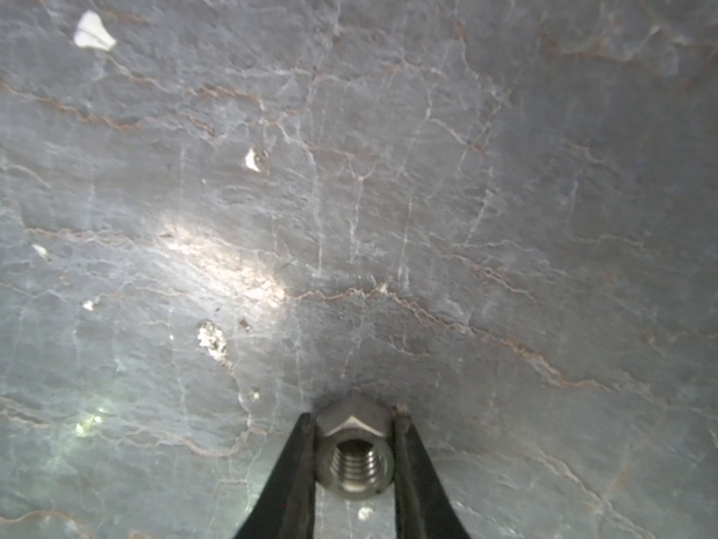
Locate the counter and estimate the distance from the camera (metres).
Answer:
[378,209], 0.086 metres

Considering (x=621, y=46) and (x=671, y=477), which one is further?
(x=671, y=477)

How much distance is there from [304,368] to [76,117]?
0.09 metres

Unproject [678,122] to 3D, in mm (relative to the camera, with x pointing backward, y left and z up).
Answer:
(-81, -85, 37)

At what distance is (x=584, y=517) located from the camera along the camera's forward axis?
0.11 meters

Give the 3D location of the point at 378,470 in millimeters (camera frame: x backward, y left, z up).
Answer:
(-93, -6, -56)

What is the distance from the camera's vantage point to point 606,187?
84 millimetres

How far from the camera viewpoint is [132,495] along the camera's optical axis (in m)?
0.11

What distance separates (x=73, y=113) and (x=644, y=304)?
0.557ft

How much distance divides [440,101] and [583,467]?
0.12m

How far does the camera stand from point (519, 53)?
77mm

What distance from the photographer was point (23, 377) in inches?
3.84

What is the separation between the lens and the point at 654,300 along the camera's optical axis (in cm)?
9.1

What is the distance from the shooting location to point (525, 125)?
3.18 inches

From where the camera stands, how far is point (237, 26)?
0.07 meters

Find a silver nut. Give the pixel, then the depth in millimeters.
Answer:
[353, 450], 96 millimeters

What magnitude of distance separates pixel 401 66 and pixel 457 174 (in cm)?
3.0

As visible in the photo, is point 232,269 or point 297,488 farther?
point 232,269

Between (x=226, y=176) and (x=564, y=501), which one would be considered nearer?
(x=226, y=176)
